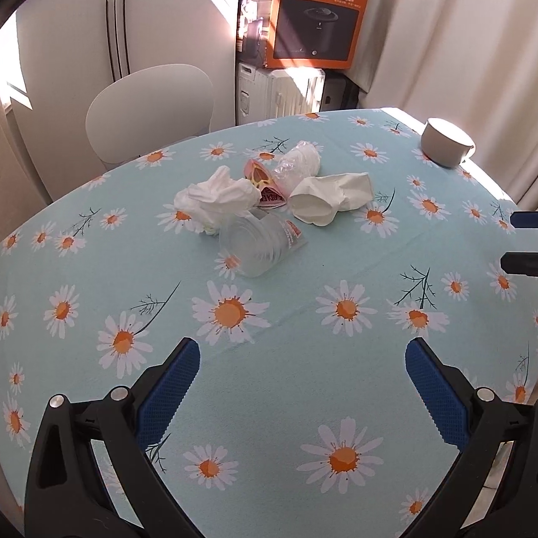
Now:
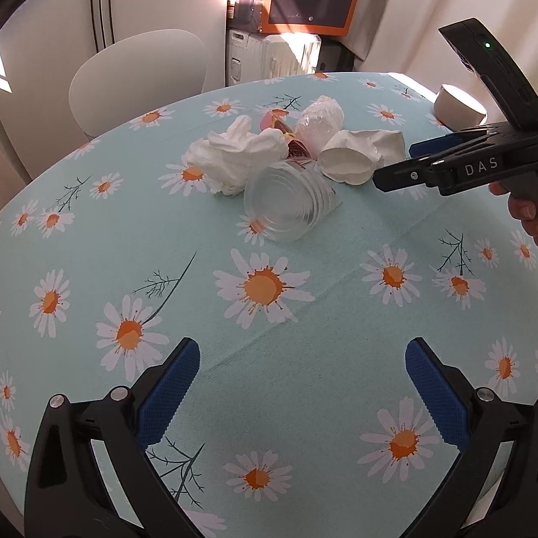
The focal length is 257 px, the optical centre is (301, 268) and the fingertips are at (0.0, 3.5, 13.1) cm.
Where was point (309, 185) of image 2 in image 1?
[266, 232]
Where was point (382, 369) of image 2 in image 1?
[327, 390]
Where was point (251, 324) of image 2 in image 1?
[216, 342]
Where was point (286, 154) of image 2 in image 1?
[257, 201]
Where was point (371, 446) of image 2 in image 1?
[311, 457]
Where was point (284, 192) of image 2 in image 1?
[248, 237]
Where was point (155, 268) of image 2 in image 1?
[147, 291]
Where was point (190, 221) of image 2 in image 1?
[178, 256]
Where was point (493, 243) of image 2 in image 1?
[464, 276]
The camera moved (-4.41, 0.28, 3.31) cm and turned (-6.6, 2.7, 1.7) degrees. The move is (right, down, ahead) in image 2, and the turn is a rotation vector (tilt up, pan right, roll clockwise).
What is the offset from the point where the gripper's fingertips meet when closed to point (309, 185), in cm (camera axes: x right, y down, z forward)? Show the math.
Match in image 1: (266, 232)
Lens distortion: small
Without the rotation = (266, 232) rotated by (6.6, -2.7, -1.7) degrees = (251, 202)
Parallax in x = 251 - 309 = -58 px
Pixels from centre = 251 - 301 = -50 px
Depth = (focal length * move right - pixels from centre * move ahead) / parallax = (257 * (-4.41) - (-50) * 3.31) / (-58) = (-1133.37 - (-165.5)) / (-58) = -967.87 / (-58) = 16.7 cm
Right of the camera ≈ 0.6 cm
Down from the camera ≈ -5.6 cm
From the fingertips = (right, down, depth) - fingertips = (0.6, -5.6, 16.7) - (0.0, 3.5, 13.1) = (0.6, -9.1, 3.6) cm
Between the fingers? no
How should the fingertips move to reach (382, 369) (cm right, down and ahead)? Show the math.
Match in image 1: (327, 390)
Lens distortion: too large to triangulate
Estimated depth ≈ 16.6 cm
Right of the camera ≈ 5.8 cm
Down from the camera ≈ 7.2 cm
From the fingertips = (right, down, depth) - fingertips = (5.8, 7.2, 16.6) - (0.0, 3.5, 13.1) = (5.8, 3.7, 3.5) cm
Between the fingers? no
